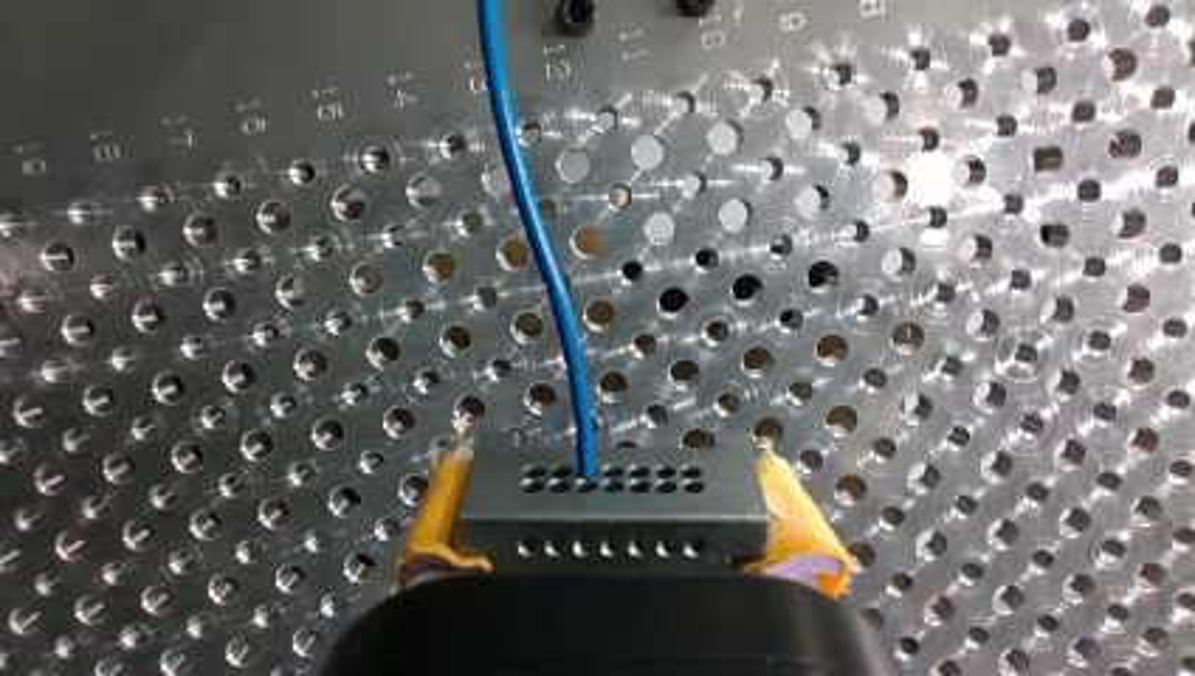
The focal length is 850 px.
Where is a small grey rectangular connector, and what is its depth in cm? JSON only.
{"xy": [669, 511], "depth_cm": 11.0}
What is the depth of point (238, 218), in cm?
22.5
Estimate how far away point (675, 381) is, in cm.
23.4
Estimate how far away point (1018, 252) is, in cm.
22.4
